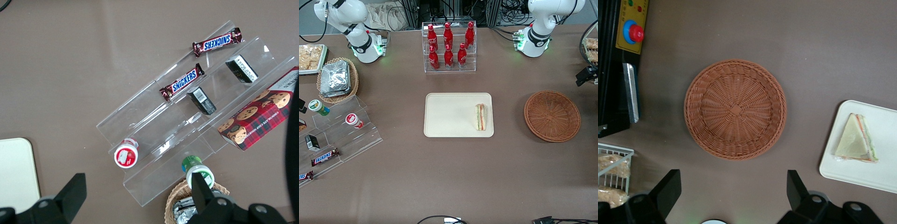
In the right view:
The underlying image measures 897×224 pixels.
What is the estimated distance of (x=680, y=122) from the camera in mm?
584

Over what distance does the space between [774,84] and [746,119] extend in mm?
143

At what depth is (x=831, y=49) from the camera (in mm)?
531

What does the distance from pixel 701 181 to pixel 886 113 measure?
2.102ft

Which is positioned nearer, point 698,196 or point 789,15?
point 789,15

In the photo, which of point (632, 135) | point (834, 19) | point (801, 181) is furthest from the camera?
point (632, 135)

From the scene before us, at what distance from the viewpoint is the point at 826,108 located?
1.847ft

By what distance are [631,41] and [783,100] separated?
0.431 metres

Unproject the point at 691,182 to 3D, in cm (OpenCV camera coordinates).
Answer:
(-19.9, 23.4, 62.4)

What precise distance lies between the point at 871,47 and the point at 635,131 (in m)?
0.778

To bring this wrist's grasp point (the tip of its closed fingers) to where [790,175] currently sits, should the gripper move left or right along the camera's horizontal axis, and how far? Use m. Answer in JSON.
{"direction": "right", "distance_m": 0.043}

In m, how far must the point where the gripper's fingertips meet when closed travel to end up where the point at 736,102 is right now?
0.403

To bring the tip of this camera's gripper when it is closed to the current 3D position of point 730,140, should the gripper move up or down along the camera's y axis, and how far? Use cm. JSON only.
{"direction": "down", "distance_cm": 3.2}

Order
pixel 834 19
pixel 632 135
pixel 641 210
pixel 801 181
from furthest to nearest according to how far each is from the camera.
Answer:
1. pixel 632 135
2. pixel 834 19
3. pixel 801 181
4. pixel 641 210

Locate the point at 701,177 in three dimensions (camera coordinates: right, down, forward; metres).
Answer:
(-0.162, 0.216, 0.619)

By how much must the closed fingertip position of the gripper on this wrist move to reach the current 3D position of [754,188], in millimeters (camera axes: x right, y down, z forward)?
(33, 203, 457)

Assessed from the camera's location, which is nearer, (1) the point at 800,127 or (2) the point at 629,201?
(2) the point at 629,201

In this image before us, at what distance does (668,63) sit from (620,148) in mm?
330

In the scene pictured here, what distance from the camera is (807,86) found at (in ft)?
1.813

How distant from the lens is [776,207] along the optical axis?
0.632 metres

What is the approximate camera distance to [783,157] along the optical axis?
0.597m

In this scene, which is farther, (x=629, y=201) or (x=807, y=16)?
(x=807, y=16)

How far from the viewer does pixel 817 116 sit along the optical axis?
1.865 ft

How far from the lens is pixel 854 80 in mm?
545

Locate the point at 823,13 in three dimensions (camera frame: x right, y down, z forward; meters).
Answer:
(0.213, -0.290, 0.514)

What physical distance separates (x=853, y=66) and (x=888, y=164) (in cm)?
34.5

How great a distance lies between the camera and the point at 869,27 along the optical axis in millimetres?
518
